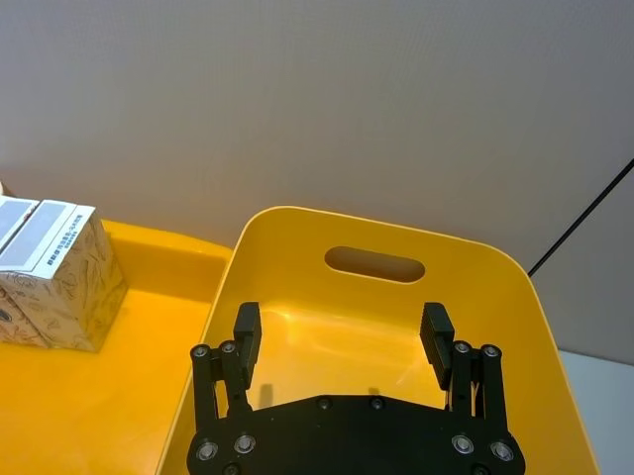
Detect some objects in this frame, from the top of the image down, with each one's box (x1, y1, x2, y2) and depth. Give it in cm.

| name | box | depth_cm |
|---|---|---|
| brown cardboard box | [0, 200, 127, 351] | 22.9 |
| yellow plastic bin | [160, 207, 598, 475] | 34.3 |
| yellow plastic bin | [0, 222, 231, 475] | 27.3 |

